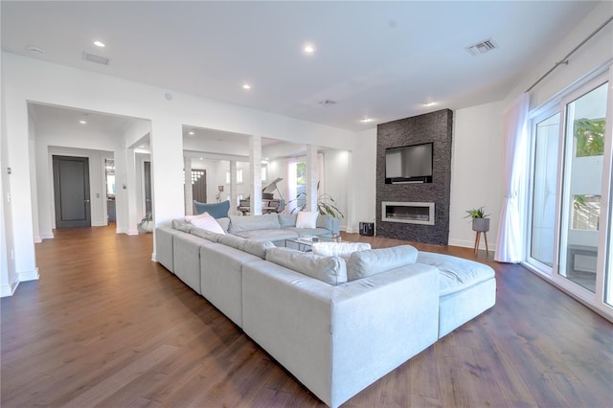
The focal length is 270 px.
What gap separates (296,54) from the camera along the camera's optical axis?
3.33m

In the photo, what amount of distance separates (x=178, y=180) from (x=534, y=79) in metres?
5.69

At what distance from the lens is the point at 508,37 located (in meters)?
2.98

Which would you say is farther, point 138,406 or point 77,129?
point 77,129

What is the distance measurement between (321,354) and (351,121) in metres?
5.97

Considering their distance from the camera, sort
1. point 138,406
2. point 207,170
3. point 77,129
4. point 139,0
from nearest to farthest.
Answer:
point 138,406 < point 139,0 < point 77,129 < point 207,170

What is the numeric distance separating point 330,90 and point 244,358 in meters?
4.13

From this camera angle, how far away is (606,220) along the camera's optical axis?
8.23 feet

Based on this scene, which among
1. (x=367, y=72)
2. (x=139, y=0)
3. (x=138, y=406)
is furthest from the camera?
(x=367, y=72)

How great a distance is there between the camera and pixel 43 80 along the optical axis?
11.4 ft

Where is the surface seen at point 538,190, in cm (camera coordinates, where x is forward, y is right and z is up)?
(411, 358, 21)

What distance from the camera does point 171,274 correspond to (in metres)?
3.77

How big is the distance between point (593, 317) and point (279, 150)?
837cm

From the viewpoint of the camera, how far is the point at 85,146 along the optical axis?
7.18 m

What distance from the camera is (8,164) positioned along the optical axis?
3.26m

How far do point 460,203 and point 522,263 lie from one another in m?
1.83

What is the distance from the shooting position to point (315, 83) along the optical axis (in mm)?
4262

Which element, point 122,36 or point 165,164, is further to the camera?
point 165,164

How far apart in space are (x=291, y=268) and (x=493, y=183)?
202 inches

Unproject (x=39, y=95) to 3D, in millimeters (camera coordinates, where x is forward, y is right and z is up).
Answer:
(3457, -3459, 1410)

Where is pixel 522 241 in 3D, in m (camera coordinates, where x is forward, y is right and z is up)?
(4.30, 3.48, -0.61)

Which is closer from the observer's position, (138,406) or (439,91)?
(138,406)

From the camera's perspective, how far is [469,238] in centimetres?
561
